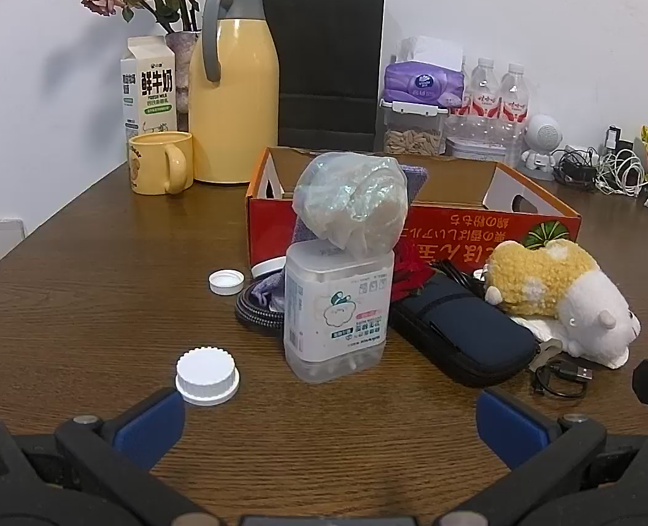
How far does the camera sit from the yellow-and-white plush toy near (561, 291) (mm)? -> 325 mm
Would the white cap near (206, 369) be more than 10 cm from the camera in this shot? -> Yep
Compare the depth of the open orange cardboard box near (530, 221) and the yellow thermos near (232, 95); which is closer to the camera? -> The open orange cardboard box
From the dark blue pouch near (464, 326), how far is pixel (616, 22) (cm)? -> 92.7 cm
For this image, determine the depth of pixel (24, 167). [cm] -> 88.8 cm
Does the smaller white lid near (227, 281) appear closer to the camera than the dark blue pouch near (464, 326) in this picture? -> Nope
